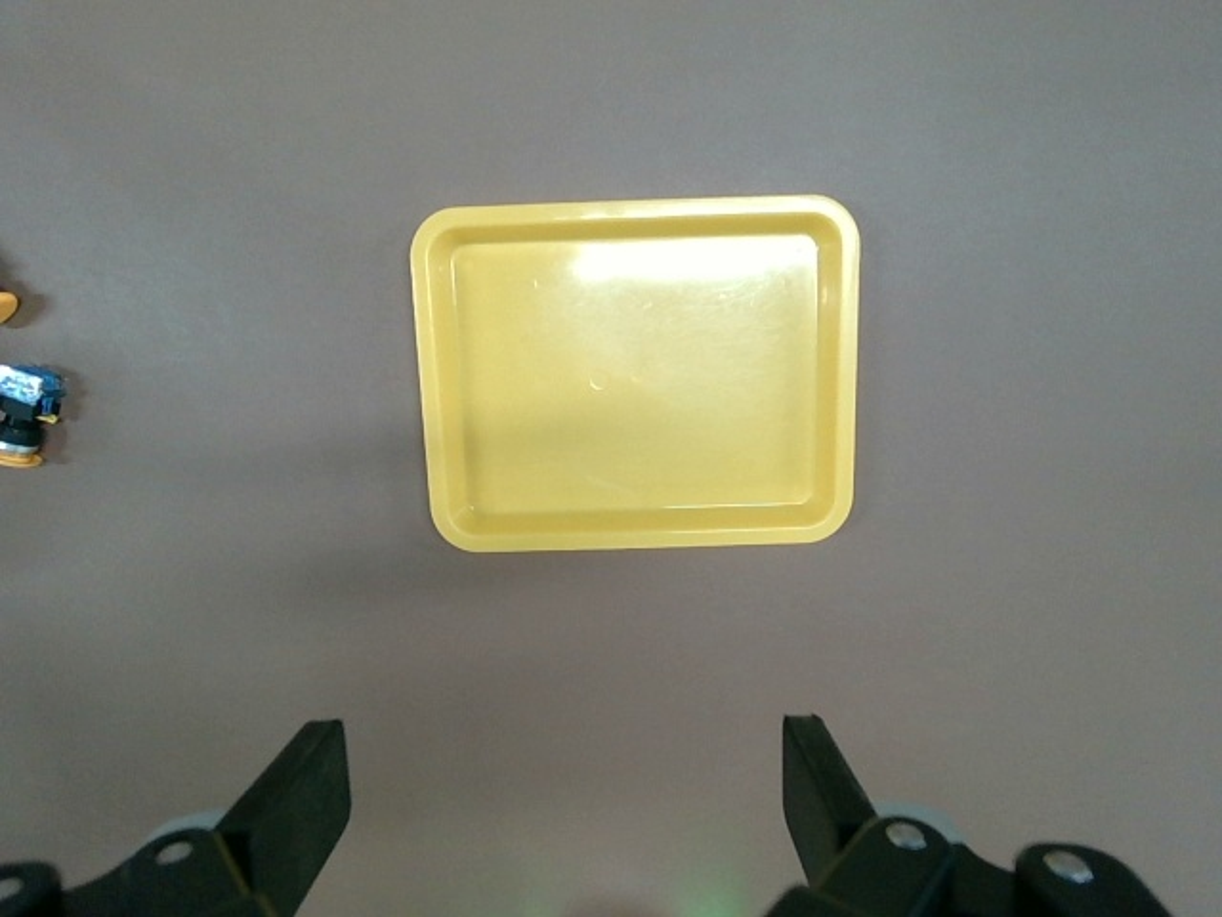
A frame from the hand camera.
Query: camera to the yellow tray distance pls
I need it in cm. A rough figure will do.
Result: ~58 cm.
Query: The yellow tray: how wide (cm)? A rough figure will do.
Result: ~33 cm.
